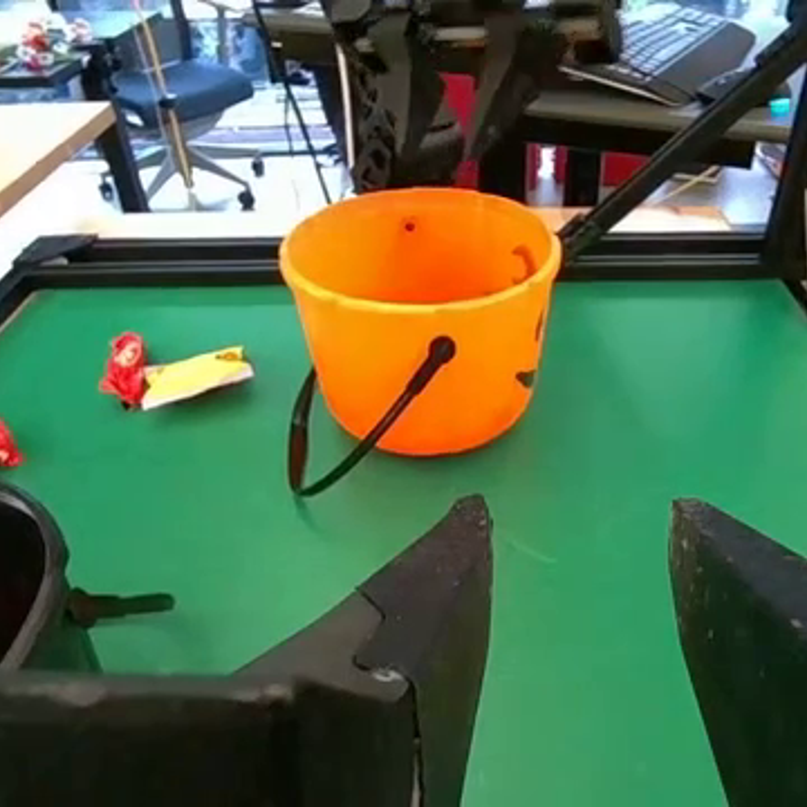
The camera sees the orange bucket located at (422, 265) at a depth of 0.560 m.
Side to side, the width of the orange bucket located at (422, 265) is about 0.148 m.
